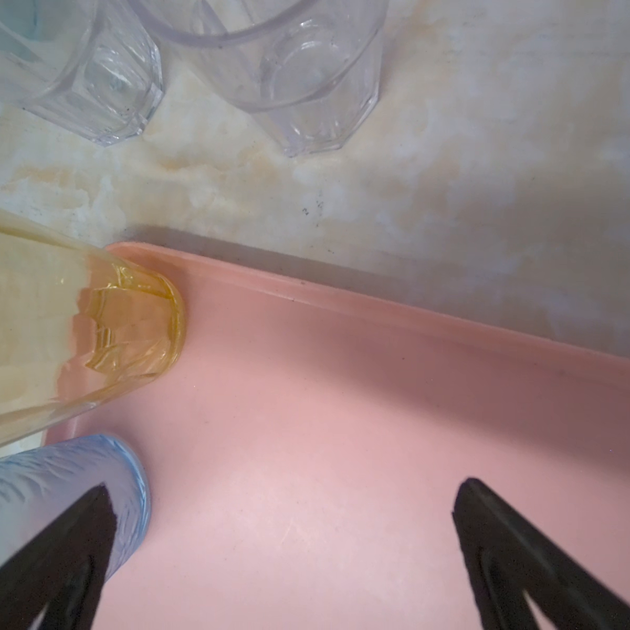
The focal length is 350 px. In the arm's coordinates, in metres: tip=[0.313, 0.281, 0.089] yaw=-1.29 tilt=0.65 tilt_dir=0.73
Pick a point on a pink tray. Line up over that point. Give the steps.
Pink tray: pixel (328, 410)
Spot straight below the gripper: (331, 434)
Gap right in the image ≈ -0.001 m
Gap up in the image ≈ 0.011 m
Image right, in the arm's axes = (cos(yaw), sin(yaw)) = (cos(-1.29), sin(-1.29)) = (0.277, -0.961)
Image up, in the arm's axes = (-sin(yaw), cos(yaw)) = (0.961, 0.277)
Move = gap right × image right + gap up × image up = -0.001 × (0.277, -0.961) + 0.011 × (0.961, 0.277) = (0.010, 0.004) m
Goal = tip + move = (0.313, 0.281) + (0.010, 0.004) = (0.323, 0.285) m
Length of the move = √(0.010² + 0.004²) = 0.011 m
Lined up before the move (within 0.02 m)? 0.011 < 0.02, so yes
